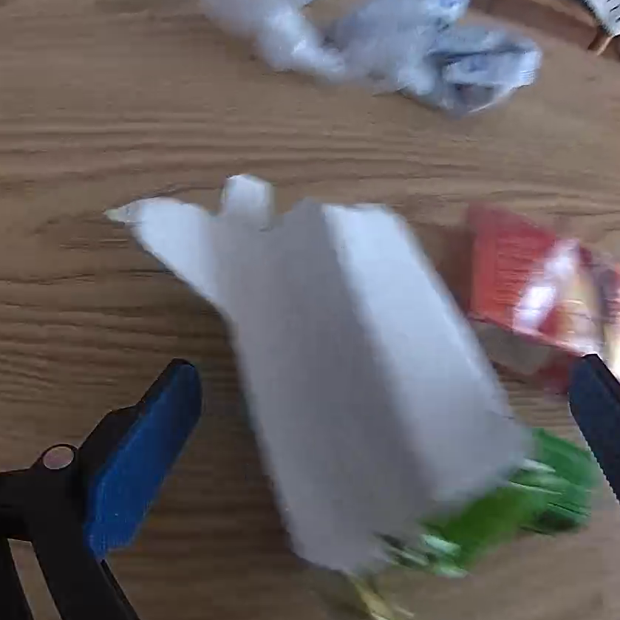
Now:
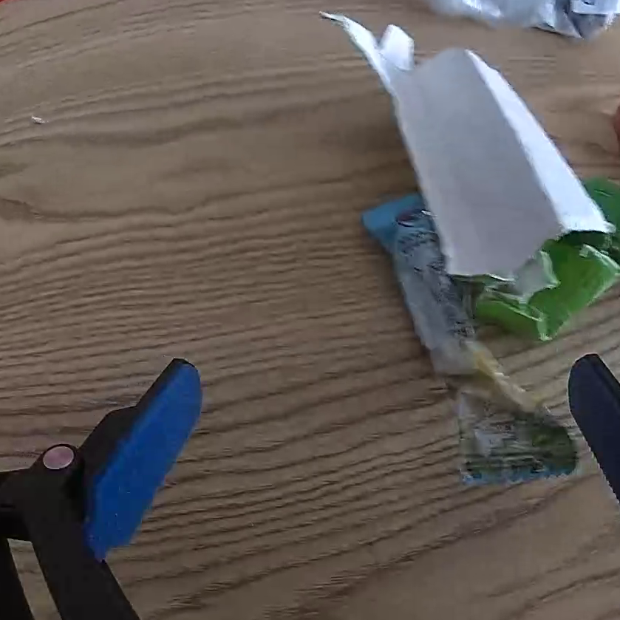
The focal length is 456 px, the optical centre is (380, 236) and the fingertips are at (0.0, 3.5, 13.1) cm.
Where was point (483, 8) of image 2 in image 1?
[321, 62]
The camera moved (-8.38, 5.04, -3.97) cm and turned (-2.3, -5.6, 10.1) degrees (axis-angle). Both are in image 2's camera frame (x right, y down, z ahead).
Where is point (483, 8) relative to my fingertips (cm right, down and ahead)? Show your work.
In image 1: (321, 62)
Lens distortion: too large to triangulate
Depth ≈ 24.2 cm
Right of the camera ≈ 6.2 cm
Down from the camera ≈ -13.5 cm
From the fingertips = (right, down, depth) - fingertips = (6.2, -13.5, 24.2) - (0.0, 3.5, 13.1) = (6.2, -17.0, 11.1) cm
Between the fingers? no
